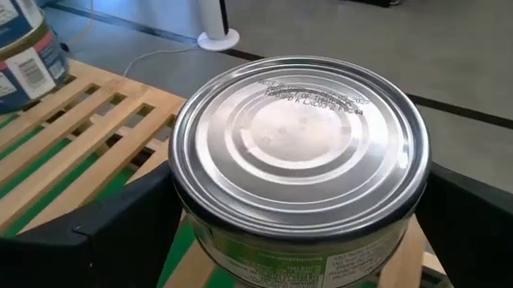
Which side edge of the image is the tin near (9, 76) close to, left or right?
left
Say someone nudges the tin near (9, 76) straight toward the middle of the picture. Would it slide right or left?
right
